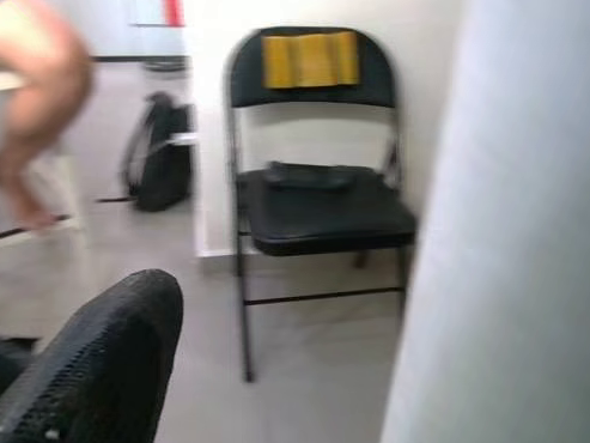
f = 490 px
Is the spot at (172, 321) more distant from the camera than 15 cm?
no
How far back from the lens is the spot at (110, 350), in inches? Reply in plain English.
The estimated depth of the spot at (110, 350) from the camera is 2.8 in.
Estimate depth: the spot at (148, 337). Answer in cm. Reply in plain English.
The spot at (148, 337) has a depth from the camera of 8.0 cm.
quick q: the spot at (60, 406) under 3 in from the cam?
yes
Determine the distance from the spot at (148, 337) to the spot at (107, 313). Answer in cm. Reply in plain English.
A string stretched from the spot at (148, 337) to the spot at (107, 313) would measure 0.9 cm.
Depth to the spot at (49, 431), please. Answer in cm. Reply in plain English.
In camera coordinates, the spot at (49, 431) has a depth of 6.1 cm.
